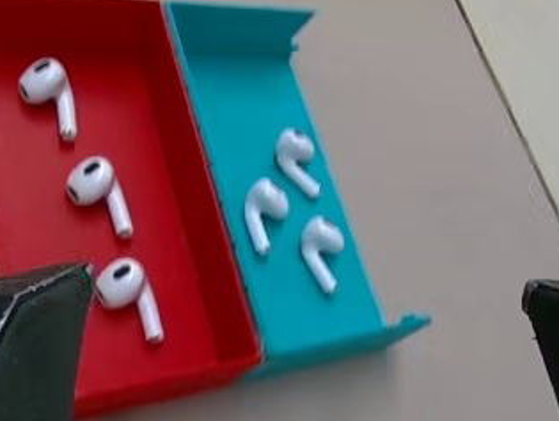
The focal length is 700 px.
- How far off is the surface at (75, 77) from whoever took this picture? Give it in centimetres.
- 27.7 cm.
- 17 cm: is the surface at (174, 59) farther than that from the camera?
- Yes.
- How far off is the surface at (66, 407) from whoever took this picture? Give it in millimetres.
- 88 mm.
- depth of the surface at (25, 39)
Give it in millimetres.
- 265 mm.
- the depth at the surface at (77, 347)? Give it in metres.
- 0.095 m.
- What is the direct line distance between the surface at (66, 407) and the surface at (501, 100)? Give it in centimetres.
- 36.1 cm.
